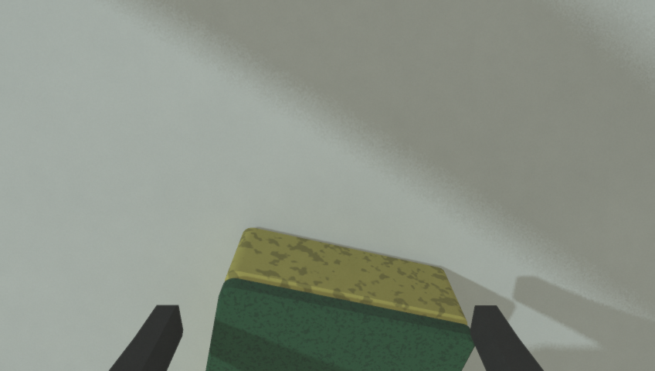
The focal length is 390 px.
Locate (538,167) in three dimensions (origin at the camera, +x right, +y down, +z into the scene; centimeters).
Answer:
(6.6, -0.6, 12.2)

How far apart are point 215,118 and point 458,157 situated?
74 millimetres

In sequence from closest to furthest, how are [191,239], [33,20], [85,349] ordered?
1. [33,20]
2. [191,239]
3. [85,349]

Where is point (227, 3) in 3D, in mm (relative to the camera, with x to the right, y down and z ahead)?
(-26, -48, 103)

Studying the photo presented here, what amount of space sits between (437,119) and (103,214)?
0.362 feet

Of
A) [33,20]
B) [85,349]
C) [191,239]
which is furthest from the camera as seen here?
[85,349]

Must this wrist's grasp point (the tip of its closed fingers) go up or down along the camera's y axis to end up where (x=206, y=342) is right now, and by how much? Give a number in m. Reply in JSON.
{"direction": "down", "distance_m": 0.026}

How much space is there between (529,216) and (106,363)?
0.550 ft

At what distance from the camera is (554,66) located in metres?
0.110

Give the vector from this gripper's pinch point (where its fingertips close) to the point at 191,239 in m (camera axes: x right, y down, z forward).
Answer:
(-0.046, -0.017, 0.029)

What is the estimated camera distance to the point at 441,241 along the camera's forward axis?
0.133 meters

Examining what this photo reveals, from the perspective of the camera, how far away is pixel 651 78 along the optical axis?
0.364 feet

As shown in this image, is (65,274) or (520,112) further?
(65,274)

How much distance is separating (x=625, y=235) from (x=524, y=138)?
53mm

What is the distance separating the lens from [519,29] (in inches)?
4.17

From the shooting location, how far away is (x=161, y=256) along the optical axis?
13.5cm

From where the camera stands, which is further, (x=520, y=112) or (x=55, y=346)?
(x=55, y=346)

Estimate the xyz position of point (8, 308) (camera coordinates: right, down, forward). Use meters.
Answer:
(-0.118, 0.045, 0.144)

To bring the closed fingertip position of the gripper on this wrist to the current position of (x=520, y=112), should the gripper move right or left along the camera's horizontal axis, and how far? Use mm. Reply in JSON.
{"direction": "right", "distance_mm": 57}

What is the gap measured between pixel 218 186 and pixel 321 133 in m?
0.037

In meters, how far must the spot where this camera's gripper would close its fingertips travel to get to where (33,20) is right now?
0.111

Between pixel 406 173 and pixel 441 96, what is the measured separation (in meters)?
0.025

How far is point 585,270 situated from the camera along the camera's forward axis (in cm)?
13.8

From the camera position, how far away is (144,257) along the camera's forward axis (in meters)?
0.135

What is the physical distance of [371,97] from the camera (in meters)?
0.113

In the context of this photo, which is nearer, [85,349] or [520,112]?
[520,112]

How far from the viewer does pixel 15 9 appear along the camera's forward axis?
104 mm
